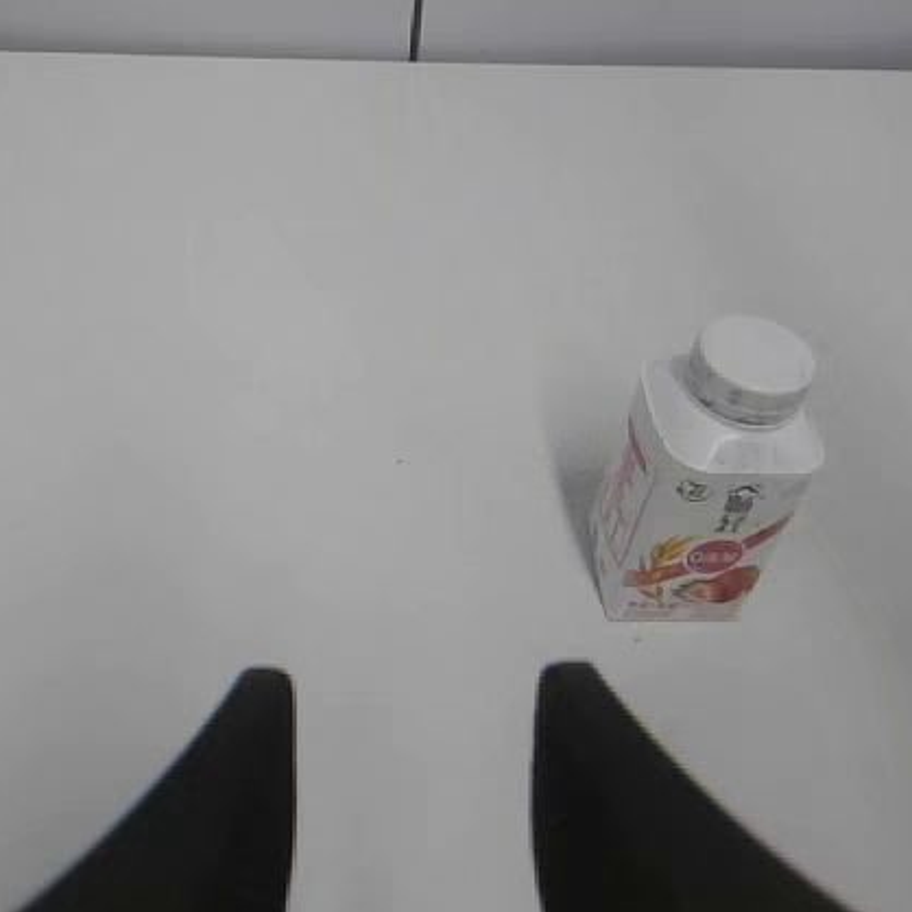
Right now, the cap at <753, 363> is 0.251 metres from the gripper tips.
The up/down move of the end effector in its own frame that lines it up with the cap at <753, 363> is 0.025 metres down.
